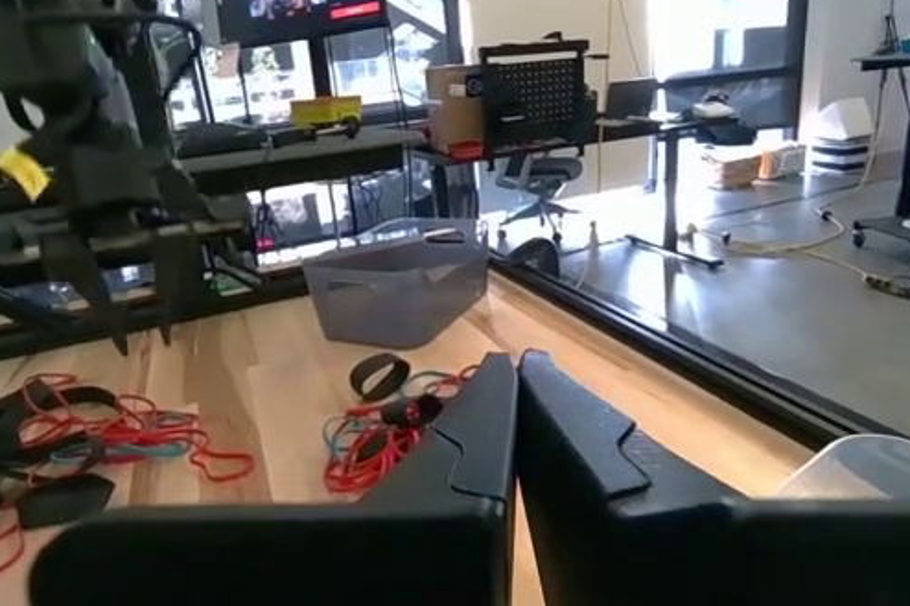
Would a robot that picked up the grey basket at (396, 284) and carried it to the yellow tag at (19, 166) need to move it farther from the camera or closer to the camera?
closer

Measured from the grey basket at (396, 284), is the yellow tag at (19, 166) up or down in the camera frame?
up

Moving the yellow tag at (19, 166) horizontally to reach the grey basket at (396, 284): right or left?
right

